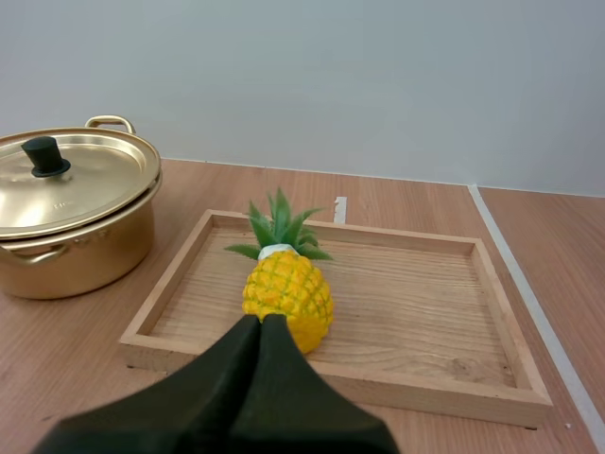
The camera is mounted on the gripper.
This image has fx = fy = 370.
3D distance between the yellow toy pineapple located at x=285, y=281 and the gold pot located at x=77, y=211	6.5 in
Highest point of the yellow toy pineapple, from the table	2.7 in
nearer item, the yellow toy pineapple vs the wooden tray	the yellow toy pineapple
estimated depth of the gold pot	10.3 in
